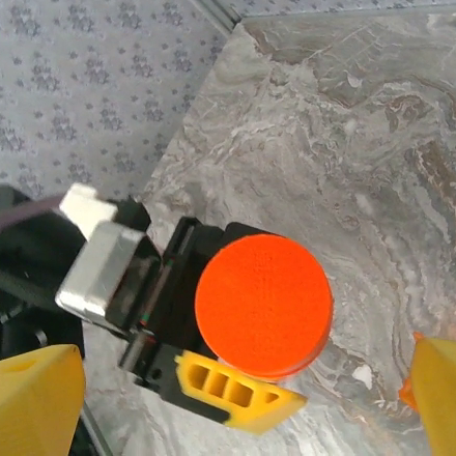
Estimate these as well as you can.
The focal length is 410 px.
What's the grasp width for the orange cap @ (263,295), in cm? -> 5.0 centimetres
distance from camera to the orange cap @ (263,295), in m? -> 0.145 metres
